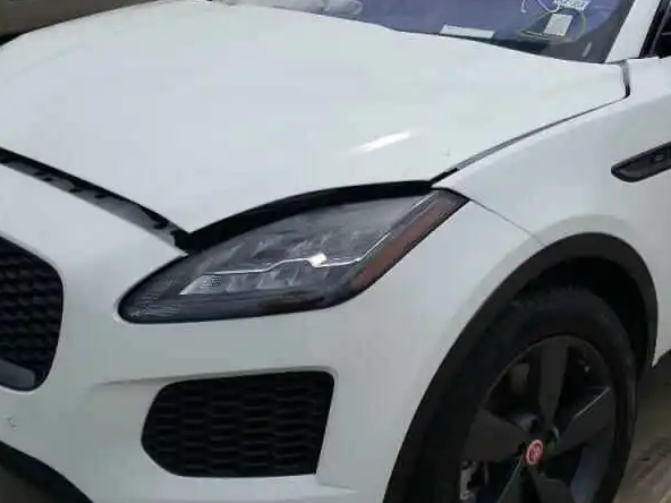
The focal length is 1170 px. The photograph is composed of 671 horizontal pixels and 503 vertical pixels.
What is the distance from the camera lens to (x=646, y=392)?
12.7 ft

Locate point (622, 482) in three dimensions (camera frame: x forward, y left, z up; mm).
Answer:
(3285, -817, -655)

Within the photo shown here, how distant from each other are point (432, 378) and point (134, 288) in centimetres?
60

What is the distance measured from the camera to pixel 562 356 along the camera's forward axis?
8.72 ft

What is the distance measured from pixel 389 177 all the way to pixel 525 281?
15.1 inches

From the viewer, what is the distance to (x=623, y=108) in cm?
275

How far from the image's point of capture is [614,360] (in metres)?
2.81

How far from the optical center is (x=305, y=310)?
2.17 m

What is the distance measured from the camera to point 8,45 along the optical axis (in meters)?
3.49

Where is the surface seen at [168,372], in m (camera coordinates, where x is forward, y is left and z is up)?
(2.20, 0.31, -0.22)

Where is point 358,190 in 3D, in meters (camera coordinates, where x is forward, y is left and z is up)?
(2.32, -0.05, 0.12)

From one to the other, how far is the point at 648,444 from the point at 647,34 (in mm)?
1320

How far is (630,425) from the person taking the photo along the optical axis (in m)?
2.92

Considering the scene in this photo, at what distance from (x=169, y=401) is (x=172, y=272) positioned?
0.24 meters

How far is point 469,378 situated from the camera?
7.84 ft

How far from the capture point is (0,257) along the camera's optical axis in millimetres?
2426
